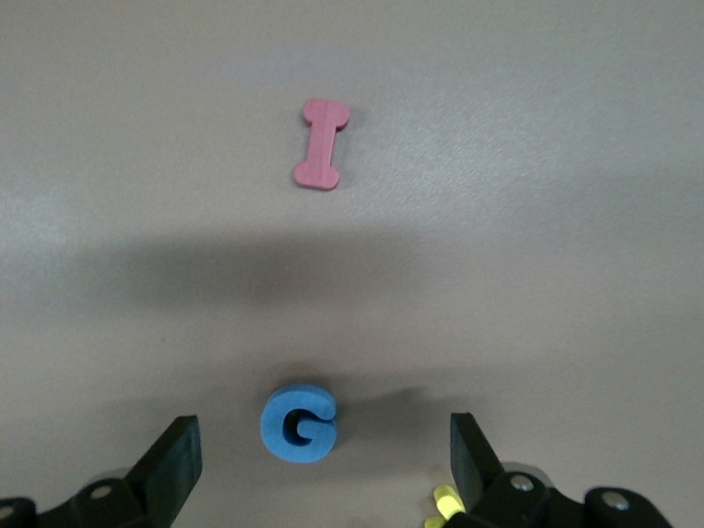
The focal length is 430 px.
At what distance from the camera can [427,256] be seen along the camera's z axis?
0.170 meters

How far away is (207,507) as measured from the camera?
7.16 inches

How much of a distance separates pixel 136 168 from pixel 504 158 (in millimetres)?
144

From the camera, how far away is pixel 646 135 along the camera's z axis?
16.5cm

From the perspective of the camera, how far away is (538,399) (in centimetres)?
17.7

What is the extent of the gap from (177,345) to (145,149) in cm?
7.9

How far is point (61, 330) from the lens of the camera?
173 mm

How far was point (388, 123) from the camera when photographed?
6.46 inches

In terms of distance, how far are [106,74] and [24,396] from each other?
136 millimetres

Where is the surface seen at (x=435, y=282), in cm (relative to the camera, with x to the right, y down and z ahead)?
(3.2, 0.7, 17.1)

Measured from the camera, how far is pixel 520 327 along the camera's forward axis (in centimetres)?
17.3

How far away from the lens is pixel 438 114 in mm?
164

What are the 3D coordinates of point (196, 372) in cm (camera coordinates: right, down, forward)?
(-6.5, 4.4, 17.5)

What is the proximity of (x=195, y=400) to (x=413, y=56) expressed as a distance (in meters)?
0.163
